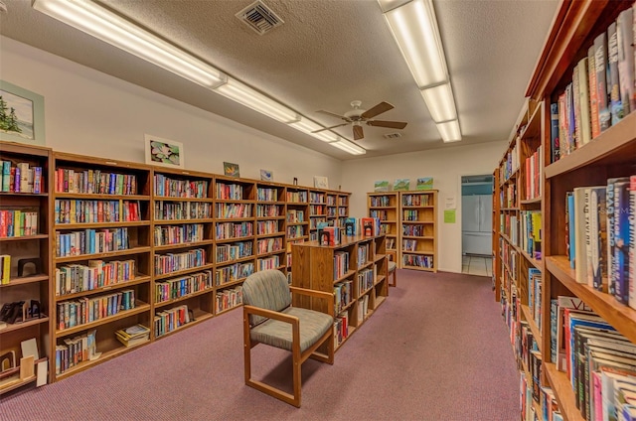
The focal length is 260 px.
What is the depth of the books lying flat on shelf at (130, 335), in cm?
267.4
